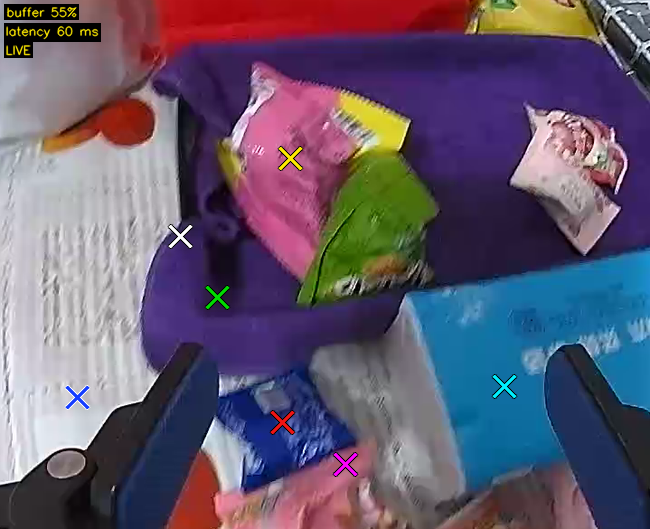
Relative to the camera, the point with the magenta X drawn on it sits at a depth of 206 millimeters.
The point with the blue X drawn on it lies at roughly 254 millimeters from the camera.
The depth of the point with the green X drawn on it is 262 millimeters.
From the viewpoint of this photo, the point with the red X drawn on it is 227 millimeters away.
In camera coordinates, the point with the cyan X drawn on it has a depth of 211 millimeters.
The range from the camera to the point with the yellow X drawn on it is 273 millimeters.
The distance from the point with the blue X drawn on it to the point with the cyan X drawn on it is 201 millimeters.
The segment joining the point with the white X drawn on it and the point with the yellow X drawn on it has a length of 67 millimeters.
